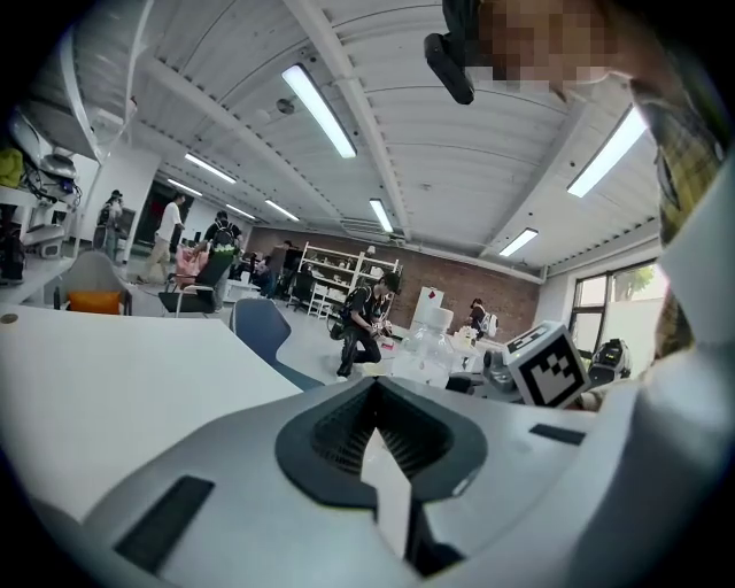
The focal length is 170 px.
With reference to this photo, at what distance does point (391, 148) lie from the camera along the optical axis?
6.190 feet

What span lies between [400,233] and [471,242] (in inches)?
68.72

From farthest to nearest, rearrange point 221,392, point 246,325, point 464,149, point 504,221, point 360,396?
point 504,221
point 464,149
point 246,325
point 221,392
point 360,396

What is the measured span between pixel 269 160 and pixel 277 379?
11.617 ft

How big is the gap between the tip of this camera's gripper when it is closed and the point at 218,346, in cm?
54.5

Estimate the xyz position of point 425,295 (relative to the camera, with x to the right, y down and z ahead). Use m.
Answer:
(1.295, 0.103, 3.988)

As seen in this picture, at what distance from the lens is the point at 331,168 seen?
259.9 centimetres

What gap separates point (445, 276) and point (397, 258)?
4.217ft

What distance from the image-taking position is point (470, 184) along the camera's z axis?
203.9 centimetres

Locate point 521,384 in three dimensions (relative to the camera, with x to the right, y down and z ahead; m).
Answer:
(0.122, 0.075, 0.103)

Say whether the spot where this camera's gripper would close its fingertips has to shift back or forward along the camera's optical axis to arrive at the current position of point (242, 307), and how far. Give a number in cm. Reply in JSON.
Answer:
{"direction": "forward", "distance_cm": 63.3}

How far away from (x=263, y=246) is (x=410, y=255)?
4605 millimetres

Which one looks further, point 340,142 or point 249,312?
point 340,142

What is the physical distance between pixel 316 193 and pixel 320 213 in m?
1.042

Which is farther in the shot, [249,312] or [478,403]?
[249,312]

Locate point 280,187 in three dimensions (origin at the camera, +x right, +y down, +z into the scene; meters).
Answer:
(-2.194, -2.537, 3.593)

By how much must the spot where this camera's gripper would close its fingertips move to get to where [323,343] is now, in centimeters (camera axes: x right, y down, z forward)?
(-79.7, 82.5, 265.5)

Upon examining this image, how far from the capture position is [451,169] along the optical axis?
1905mm

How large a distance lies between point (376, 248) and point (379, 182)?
213.1cm

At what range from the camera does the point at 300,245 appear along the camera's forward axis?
16.295ft

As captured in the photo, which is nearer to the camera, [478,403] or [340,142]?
[478,403]

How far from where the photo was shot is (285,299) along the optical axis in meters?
4.617

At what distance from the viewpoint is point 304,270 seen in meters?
4.673

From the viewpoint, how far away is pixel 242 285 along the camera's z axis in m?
3.123

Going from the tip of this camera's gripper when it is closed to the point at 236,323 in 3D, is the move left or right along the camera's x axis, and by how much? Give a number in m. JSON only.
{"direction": "left", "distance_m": 0.617}

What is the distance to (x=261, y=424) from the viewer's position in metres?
0.057

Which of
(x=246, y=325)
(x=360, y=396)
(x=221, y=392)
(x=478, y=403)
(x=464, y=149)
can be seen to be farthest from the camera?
(x=464, y=149)
